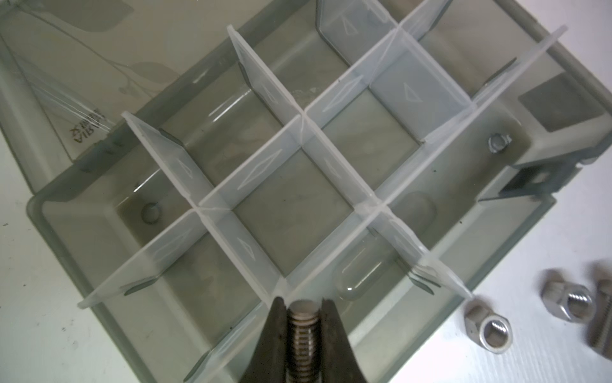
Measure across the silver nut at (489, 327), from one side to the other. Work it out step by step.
Real size ≈ 2.3 cm
Edge pixels: (480, 345), (497, 314)
Apparent size = √((497 - 480)² + (345 - 314)²) = 35 px
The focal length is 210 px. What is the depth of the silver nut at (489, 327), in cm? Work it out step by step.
Distance from the camera = focal length · real size / apparent size = 210 · 2.3 / 35 = 13.8 cm
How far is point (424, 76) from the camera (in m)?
0.12
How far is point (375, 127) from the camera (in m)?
0.17
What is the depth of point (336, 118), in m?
0.17
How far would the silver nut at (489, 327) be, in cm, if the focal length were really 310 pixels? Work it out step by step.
Distance from the camera = focal length · real size / apparent size = 310 · 2.3 / 35 = 20.4 cm
